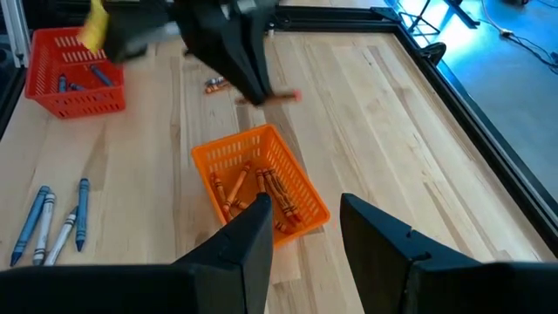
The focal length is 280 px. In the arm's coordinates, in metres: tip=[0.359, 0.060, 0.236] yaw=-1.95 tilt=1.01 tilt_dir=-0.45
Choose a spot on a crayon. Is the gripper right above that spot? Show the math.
Crayon: pixel (36, 209)
Where the gripper would land: (268, 311)
Offset right in the picture ≈ -0.272 m
Offset up in the picture ≈ 0.094 m
Picture right, in the arm's axes = (cos(yaw), sin(yaw)) = (cos(-1.95), sin(-1.95)) = (-0.370, -0.929)
Picture up, in the arm's axes = (-sin(yaw), cos(yaw)) = (0.929, -0.370)
Move = offset right * picture right + offset up * picture up = -0.272 * (-0.370, -0.929) + 0.094 * (0.929, -0.370) = (0.188, 0.218) m
New position = tip + move = (0.359, 0.060) + (0.188, 0.218) = (0.547, 0.278) m
Distance to move = sqrt(0.188^2 + 0.218^2) = 0.288 m
Lined up (within 0.02 m)? 0.288 >= 0.02, so no
